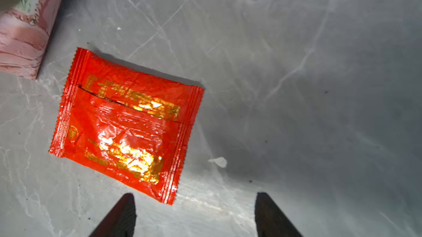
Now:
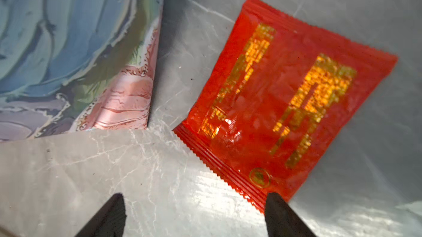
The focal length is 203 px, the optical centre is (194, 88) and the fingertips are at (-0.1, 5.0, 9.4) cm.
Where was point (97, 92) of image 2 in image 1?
out of view
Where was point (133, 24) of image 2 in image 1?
out of view
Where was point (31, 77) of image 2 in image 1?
out of view
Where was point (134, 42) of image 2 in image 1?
out of view
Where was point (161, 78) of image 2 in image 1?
[58, 35]
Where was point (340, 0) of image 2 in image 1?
[206, 11]
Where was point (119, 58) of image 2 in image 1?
out of view
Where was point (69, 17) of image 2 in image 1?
out of view
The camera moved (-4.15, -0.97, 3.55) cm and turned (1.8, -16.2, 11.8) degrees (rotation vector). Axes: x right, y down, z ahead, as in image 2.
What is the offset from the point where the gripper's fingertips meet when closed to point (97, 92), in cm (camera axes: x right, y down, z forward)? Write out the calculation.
Match in image 1: out of view, so can't triangulate
Depth by eye: about 11.1 cm
Right of the camera = (x - centre x) * depth / focal length = (97 - 194) * 11.1 / 203 = -5.3 cm
Down from the camera = (y - centre y) * depth / focal length = (92 - 88) * 11.1 / 203 = 0.2 cm
From the fingertips = (right, down, depth) - fingertips = (-5.3, 0.2, 11.1) - (-0.1, 5.0, 9.4) = (-5.2, -4.8, 1.7) cm
If I closed now, would that point be between the fingertips? no
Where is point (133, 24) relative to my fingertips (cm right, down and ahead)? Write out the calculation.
Match in image 1: out of view, so can't triangulate
Depth by eye: about 10.7 cm
Right of the camera: about -3.2 cm
Down from the camera: about -3.2 cm
From the fingertips = (right, down, depth) - fingertips = (-3.2, -3.2, 10.7) - (-0.1, 5.0, 9.4) = (-3.1, -8.2, 1.3) cm
If I closed now, would that point be between the fingertips? no
